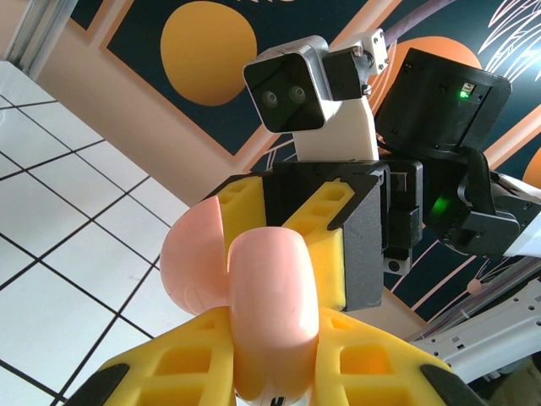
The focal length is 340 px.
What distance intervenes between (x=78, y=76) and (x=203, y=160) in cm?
28.2

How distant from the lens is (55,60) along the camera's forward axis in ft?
2.052

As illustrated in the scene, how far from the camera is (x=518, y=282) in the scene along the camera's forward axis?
63.5 centimetres

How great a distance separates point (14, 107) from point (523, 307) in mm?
733

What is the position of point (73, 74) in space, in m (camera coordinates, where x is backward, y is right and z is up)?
(-0.633, -0.374, 0.248)

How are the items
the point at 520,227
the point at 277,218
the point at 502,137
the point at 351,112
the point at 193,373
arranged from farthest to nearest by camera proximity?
the point at 502,137 > the point at 520,227 > the point at 277,218 > the point at 351,112 > the point at 193,373

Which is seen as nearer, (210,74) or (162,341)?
(162,341)

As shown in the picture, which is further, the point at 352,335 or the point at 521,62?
the point at 521,62

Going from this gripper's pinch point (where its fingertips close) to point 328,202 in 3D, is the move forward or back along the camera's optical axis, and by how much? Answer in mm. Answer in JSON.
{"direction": "forward", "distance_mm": 46}

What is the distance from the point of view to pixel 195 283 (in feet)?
0.333

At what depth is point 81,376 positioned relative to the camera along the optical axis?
0.296 m

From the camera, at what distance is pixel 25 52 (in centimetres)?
60.0

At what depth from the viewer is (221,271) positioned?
0.100 m

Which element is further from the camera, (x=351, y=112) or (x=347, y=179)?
(x=351, y=112)

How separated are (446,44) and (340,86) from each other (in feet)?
1.685

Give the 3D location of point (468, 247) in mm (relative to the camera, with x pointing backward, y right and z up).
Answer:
(-246, 149, -32)

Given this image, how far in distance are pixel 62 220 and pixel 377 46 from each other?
401mm

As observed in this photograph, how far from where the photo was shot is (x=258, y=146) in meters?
0.661

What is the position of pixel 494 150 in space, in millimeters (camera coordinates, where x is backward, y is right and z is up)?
(-616, 421, 100)

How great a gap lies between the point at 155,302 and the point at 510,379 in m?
0.582

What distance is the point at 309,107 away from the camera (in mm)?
169

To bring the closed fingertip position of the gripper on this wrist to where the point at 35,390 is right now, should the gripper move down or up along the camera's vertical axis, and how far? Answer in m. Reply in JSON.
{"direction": "down", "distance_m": 0.115}

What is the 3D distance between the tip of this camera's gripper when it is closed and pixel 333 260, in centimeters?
3.8

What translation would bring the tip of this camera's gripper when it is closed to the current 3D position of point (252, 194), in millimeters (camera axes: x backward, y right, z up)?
(-85, -10, 40)

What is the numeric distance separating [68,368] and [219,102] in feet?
1.604

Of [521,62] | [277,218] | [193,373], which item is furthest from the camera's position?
[521,62]

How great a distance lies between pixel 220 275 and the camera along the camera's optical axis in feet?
0.328
